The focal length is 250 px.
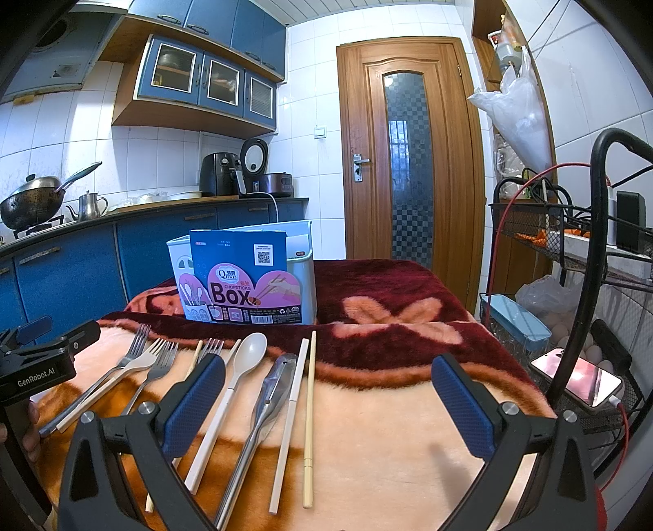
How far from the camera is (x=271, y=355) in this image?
22.8 centimetres

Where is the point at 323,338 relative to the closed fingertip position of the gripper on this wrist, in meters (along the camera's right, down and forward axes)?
(-0.005, 0.021, 0.127)

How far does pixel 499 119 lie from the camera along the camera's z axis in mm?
452

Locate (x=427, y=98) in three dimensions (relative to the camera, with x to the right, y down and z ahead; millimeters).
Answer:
(602, -1108, 1111)

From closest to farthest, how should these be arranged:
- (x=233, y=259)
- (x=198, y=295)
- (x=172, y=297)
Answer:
(x=233, y=259) → (x=198, y=295) → (x=172, y=297)

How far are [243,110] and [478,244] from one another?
1.631 meters

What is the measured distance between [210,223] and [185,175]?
63.9cm

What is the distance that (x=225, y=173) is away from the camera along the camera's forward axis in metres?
1.184

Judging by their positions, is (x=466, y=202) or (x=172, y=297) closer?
(x=172, y=297)

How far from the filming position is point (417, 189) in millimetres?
1330

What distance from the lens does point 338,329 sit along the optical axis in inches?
10.77

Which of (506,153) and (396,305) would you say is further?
(506,153)

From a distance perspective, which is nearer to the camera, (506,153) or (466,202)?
(506,153)

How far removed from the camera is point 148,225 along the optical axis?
0.672 m

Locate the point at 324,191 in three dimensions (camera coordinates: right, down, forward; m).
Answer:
(-0.019, -0.602, 1.573)

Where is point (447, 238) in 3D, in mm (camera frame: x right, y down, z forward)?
(714, -266, 1345)

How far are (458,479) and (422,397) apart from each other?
0.250ft

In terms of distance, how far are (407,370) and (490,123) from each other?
150.7cm

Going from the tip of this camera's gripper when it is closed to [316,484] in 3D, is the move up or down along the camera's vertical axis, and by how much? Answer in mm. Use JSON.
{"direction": "down", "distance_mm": 70}

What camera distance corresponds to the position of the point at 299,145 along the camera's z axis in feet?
5.024

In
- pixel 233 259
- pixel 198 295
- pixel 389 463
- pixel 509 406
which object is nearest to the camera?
pixel 509 406

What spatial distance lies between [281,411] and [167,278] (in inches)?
32.64

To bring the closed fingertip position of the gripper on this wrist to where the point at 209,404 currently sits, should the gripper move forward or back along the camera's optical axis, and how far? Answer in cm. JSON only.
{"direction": "back", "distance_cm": 4.4}

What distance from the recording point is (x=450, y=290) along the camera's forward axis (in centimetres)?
141.6

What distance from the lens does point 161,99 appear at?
70.8 cm

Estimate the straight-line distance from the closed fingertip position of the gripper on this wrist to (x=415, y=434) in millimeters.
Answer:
80

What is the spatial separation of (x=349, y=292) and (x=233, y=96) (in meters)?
1.450
